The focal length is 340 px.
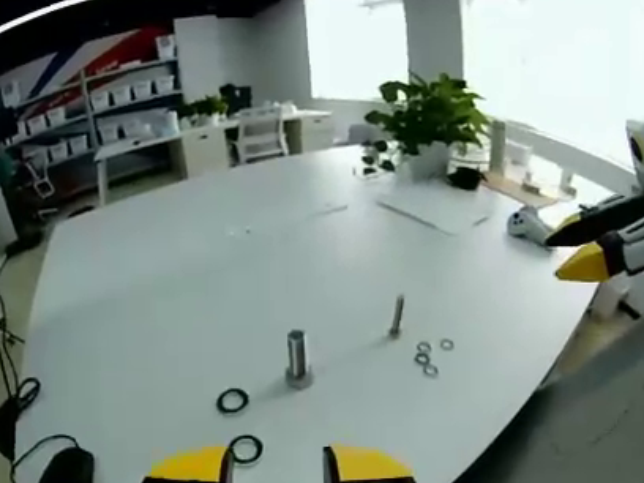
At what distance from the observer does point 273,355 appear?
0.388 metres

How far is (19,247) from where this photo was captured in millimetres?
2912

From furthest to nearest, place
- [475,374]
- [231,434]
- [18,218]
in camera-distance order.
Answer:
[18,218]
[475,374]
[231,434]

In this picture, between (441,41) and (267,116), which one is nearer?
(441,41)

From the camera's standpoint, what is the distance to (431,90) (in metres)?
1.066

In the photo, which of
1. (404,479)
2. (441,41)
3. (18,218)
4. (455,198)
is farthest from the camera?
(18,218)

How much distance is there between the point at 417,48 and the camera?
9.075 ft

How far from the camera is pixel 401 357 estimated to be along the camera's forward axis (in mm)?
385

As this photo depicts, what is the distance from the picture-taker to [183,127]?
378.1 cm

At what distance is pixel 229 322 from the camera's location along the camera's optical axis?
445 mm

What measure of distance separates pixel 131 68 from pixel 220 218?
16.257 feet

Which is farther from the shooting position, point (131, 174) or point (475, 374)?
point (131, 174)

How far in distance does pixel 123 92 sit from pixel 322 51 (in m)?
2.923

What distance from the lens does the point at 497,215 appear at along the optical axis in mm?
817

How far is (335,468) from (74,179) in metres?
5.206

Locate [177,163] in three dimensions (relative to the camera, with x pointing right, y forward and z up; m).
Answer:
(-1.774, 3.881, 1.047)

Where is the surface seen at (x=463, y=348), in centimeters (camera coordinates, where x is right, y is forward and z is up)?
(19.1, 39.7, -13.1)

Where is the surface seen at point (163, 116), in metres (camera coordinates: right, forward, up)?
(-1.995, 3.854, 1.748)

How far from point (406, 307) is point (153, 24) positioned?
5810 mm

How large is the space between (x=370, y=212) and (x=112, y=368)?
2.090 ft

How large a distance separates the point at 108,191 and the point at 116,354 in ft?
14.300

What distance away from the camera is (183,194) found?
99.0 centimetres

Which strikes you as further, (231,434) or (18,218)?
(18,218)
